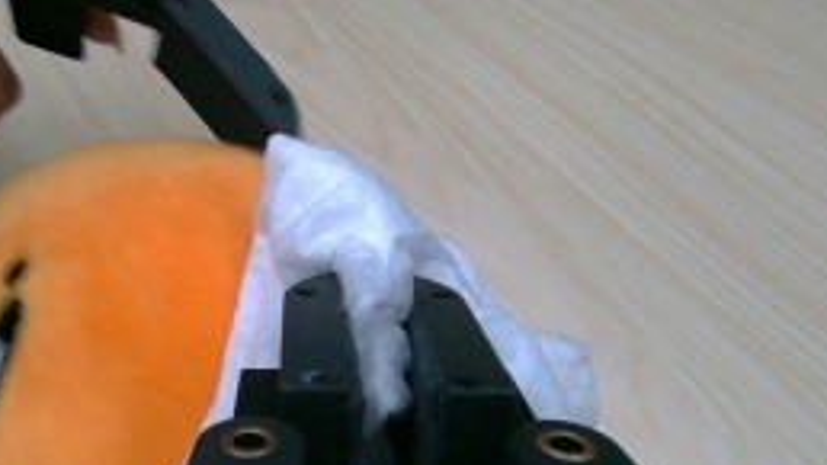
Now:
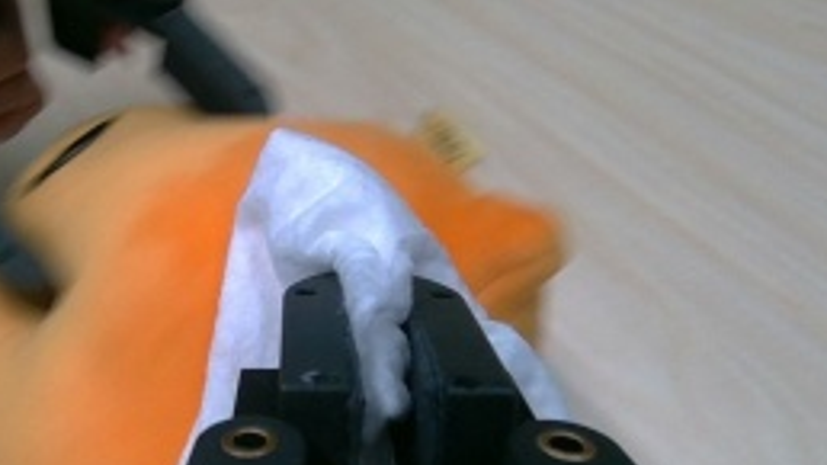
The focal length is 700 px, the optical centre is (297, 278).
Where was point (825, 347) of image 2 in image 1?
[767, 369]
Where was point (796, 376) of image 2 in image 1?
[741, 393]
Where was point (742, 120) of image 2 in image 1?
[707, 154]
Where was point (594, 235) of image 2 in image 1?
[570, 252]
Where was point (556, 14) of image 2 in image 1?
[544, 36]
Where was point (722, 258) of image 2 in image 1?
[683, 281]
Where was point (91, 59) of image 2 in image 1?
moved
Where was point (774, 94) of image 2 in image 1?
[737, 132]
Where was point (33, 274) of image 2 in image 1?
moved
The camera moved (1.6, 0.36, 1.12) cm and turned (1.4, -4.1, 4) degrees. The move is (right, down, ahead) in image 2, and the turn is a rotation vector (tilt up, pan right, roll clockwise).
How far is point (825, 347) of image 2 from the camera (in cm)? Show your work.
Match in image 1: (767, 369)
Lens distortion: small
Corrected for the turn = (767, 369) rotated by (-1.4, 4.1, -4) degrees = (851, 355)
Shift in x = 851 − 825 = 26 px
Pixels from centre = 851 − 297 = 554 px
Depth = (focal length × move right − pixels from centre × move ahead) / shift = (700 × 1.6 − 554 × 1.12) / 26 = (1120 − 620.48) / 26 = 499.52 / 26 = 19.2 cm
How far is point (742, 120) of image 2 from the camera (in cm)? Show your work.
Match in image 1: (707, 154)
Lens distortion: small
Corrected for the turn = (707, 154) rotated by (-1.4, 4.1, -4) degrees = (765, 135)
Shift in x = 765 − 742 = 23 px
Pixels from centre = 765 − 297 = 468 px
Depth = (focal length × move right − pixels from centre × move ahead) / shift = (700 × 1.6 − 468 × 1.12) / 23 = (1120 − 524.16) / 23 = 595.84 / 23 = 25.9 cm
